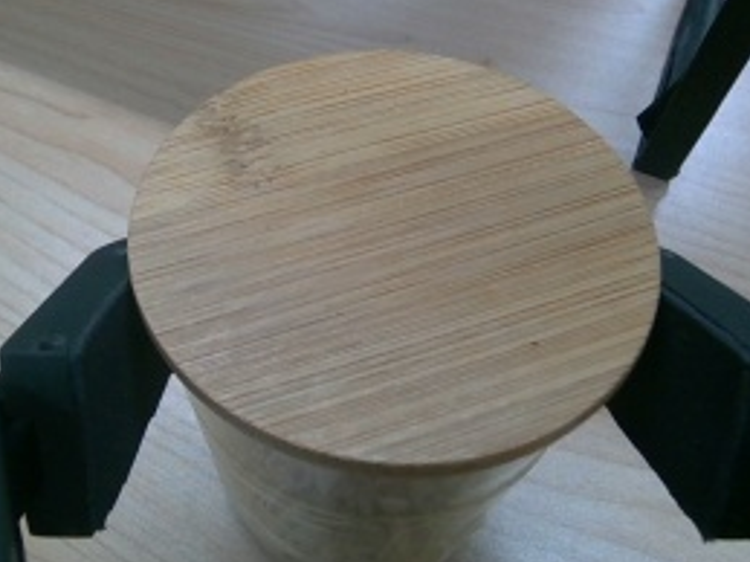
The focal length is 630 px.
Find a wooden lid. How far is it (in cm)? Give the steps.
Position in the image: (395, 244)
Opposite edges: (131, 262), (658, 262)
Size in pixels = 658 - 131 = 527 px
Physical size ≈ 6.2 cm
Distance from the camera = focal length * physical size / size in pixels = 630 * 6.2 / 527 = 7.4 cm
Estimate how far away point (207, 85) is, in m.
0.249
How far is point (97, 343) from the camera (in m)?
0.071
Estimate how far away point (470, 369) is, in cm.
6.6
